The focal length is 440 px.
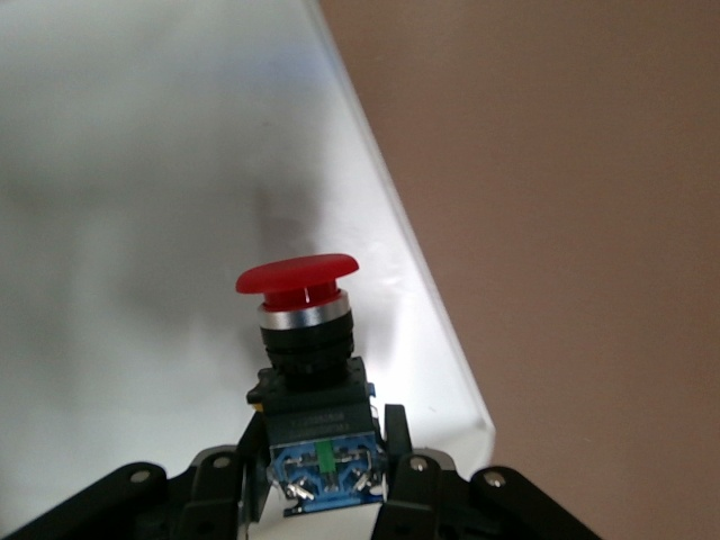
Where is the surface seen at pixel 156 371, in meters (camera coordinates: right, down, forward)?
(-0.094, 0.046, 0.197)

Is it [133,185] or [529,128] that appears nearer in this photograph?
[133,185]

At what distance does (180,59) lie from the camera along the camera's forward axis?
0.609ft

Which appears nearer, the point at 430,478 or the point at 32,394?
the point at 430,478

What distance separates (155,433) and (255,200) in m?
0.117

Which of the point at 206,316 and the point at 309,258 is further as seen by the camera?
the point at 206,316

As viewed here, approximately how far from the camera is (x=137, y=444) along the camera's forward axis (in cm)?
19.9

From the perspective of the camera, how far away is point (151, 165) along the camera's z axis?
0.617 feet

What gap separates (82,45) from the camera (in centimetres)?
18.1

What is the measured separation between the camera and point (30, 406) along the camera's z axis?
0.191 meters

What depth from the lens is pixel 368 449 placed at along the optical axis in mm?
130

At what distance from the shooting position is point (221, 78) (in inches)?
7.41

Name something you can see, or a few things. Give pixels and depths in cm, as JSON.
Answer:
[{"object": "drawer floor", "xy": [135, 201], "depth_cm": 18.9}, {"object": "button", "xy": [300, 326], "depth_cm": 13.3}]

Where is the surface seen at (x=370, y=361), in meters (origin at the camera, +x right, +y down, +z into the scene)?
(0.004, 0.043, 0.208)

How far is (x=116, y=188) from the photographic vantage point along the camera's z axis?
0.614 feet

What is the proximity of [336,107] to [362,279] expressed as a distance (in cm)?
8.0

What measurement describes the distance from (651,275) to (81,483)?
1.106ft

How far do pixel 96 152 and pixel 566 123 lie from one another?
0.828 ft
